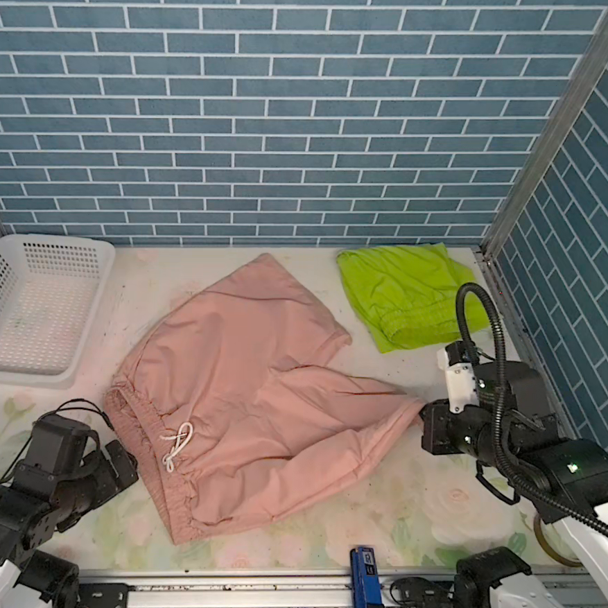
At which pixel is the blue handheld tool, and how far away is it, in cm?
(364, 562), 76.5 cm
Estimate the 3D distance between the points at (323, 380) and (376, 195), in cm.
45.7
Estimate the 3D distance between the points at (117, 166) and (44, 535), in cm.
77.9
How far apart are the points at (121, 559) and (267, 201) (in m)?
0.782
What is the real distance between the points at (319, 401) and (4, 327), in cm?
67.7
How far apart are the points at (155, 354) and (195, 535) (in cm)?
35.6
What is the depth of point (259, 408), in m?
0.948
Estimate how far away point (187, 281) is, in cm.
118.0
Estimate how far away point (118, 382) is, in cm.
98.6
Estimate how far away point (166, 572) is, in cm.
80.7
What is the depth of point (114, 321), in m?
1.109
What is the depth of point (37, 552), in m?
0.687
